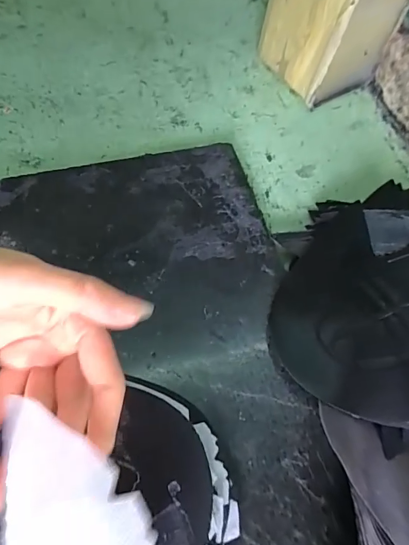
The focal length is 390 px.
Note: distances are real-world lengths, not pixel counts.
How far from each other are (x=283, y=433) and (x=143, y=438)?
10.9cm

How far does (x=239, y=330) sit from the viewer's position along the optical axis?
32.5 centimetres

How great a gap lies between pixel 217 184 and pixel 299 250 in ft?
0.338

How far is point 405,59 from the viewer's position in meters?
0.476

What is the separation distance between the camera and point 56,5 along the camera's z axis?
51.8 centimetres

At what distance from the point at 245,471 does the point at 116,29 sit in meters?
0.552

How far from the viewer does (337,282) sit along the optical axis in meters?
0.348

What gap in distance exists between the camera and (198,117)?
1.505 feet

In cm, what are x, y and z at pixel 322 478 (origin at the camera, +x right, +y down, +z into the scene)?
(8.3, 14.6, 28.6)

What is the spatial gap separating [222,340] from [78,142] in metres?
0.271

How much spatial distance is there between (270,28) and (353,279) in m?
0.346

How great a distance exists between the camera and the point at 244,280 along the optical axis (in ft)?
1.129

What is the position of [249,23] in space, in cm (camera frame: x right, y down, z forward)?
(6.4, -36.4, 56.0)

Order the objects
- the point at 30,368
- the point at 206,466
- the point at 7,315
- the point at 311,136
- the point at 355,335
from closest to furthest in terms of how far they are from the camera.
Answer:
the point at 7,315
the point at 30,368
the point at 206,466
the point at 355,335
the point at 311,136

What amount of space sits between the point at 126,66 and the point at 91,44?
0.059 meters

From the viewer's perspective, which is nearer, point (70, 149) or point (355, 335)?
point (355, 335)

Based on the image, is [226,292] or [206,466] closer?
[206,466]

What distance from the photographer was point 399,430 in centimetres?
30.2

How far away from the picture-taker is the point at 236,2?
582 mm

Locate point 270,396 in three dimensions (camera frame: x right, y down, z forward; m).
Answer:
(0.049, 0.095, 0.304)

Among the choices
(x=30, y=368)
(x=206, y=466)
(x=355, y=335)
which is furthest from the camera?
(x=355, y=335)

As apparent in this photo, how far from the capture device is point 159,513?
9.17 inches

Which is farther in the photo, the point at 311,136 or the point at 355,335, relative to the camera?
the point at 311,136
